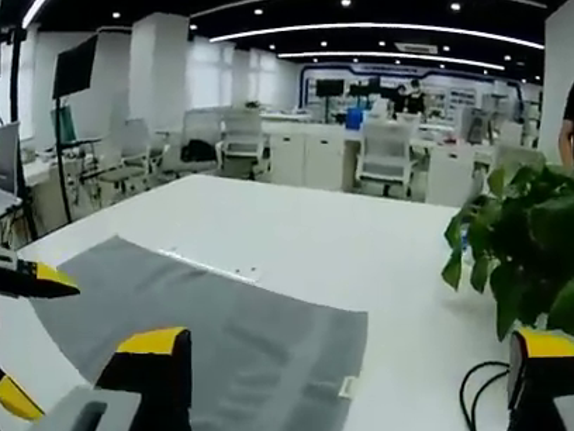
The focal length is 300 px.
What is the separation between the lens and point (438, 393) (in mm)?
302

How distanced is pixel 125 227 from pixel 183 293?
1.385ft

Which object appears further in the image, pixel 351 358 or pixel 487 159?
pixel 487 159

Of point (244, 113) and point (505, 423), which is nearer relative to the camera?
point (505, 423)

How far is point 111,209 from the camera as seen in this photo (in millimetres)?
956

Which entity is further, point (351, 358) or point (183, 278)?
point (183, 278)

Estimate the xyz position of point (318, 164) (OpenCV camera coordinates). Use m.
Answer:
(0.298, -0.491, 2.808)

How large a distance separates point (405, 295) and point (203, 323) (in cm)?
36.6

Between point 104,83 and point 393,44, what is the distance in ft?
18.089

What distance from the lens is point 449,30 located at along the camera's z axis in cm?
376.3

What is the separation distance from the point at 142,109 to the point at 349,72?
4.056m

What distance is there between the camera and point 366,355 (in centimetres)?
38.7

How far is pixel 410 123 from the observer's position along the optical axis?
8.656ft

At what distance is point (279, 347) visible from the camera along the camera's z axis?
1.357 feet

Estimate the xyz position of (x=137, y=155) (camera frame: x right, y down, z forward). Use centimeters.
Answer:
(-179.8, -66.7, 315.6)

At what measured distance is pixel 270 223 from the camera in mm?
839

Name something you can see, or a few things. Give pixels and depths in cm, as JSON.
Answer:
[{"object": "towel", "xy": [214, 359], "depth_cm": 38.9}]

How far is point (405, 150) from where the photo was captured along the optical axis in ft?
7.989
